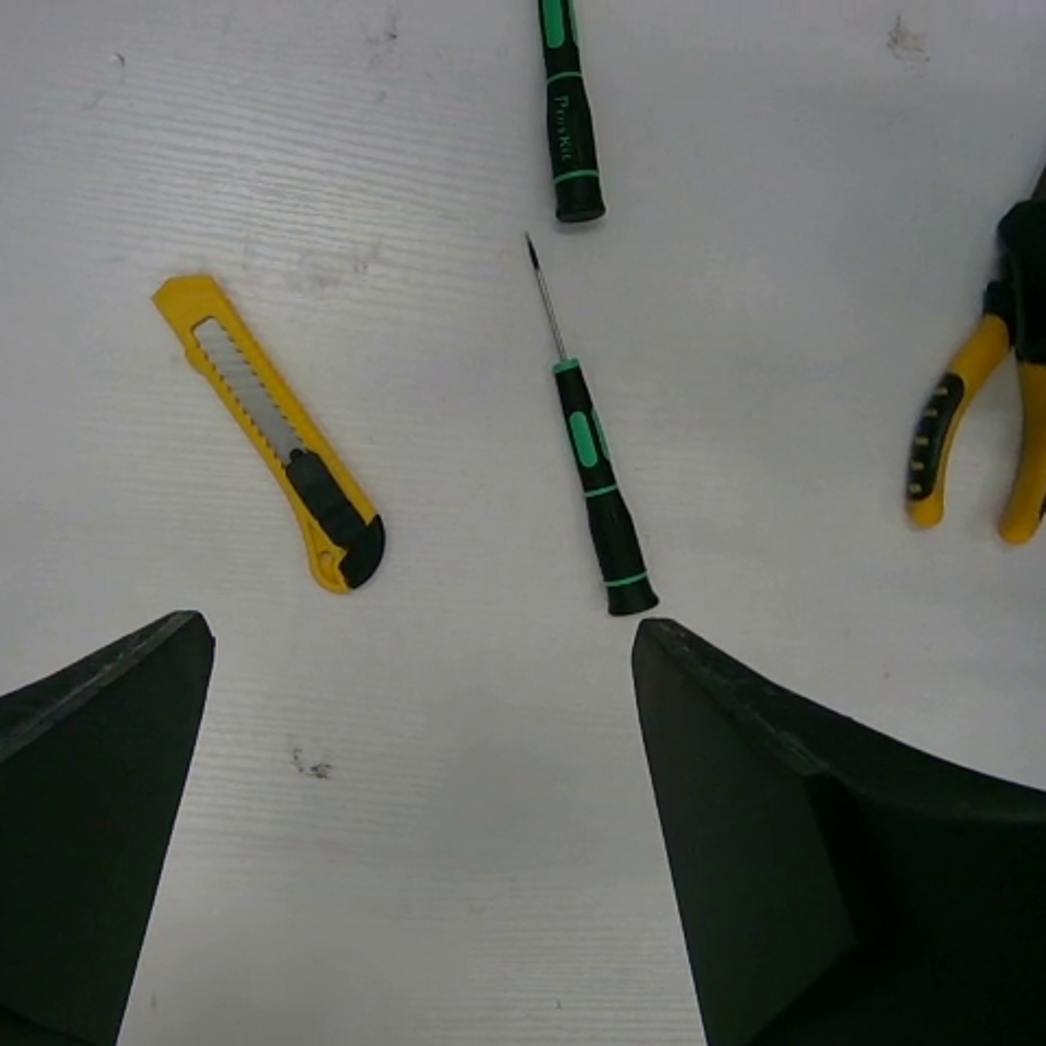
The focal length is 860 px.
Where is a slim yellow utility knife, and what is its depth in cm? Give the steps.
Location: (341, 524)
Endpoints: (189, 275), (366, 580)
Size in the image = sqrt((366 - 189)**2 + (580 - 275)**2) = 353 px
True size ~ 12.6 cm
Distance from the camera = focal length * true size / size in the image = 860 * 12.6 / 353 = 30.7 cm
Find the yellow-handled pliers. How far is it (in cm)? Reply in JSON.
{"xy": [986, 349], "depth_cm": 32.8}
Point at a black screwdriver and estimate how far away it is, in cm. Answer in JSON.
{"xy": [613, 524], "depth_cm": 31.6}
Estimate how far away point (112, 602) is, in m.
0.316
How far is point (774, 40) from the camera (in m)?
0.312
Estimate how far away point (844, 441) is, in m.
0.333
